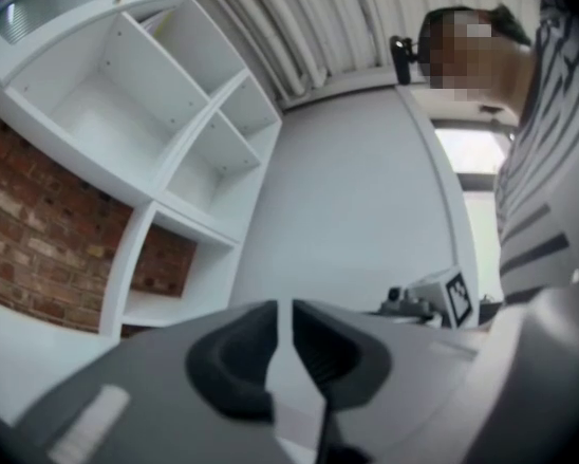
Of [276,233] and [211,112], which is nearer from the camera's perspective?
[211,112]

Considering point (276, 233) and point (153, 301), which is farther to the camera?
point (276, 233)

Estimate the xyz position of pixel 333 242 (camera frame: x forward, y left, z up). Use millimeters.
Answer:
(733, -205, -50)

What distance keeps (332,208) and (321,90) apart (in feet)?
3.88

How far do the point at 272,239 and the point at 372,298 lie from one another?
22.35 inches

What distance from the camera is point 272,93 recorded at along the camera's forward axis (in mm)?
1119

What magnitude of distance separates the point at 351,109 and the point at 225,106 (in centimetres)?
98.5

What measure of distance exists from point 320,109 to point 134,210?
1.52 m

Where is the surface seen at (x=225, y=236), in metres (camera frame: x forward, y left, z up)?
(0.441, 0.185, -0.014)

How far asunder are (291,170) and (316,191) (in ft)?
0.91

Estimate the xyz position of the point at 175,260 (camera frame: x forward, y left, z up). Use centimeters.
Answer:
(57.1, 46.8, -12.5)

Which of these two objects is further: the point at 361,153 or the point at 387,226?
the point at 361,153

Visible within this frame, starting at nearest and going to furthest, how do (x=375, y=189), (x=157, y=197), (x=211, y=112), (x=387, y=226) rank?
(x=157, y=197)
(x=211, y=112)
(x=387, y=226)
(x=375, y=189)

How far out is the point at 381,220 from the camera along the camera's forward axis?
0.67m

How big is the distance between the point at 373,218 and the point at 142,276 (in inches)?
38.80

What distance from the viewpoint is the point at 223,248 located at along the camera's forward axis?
1.636ft

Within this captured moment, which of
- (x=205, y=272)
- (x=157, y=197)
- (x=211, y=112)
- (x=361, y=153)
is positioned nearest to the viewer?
(x=157, y=197)

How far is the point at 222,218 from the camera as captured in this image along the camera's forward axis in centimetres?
56.7

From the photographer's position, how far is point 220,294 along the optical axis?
43.8cm

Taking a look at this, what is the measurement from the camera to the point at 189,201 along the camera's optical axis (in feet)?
1.81

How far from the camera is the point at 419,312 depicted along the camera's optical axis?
0.13 meters

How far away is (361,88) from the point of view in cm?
109.3

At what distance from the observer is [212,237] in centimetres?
40.8
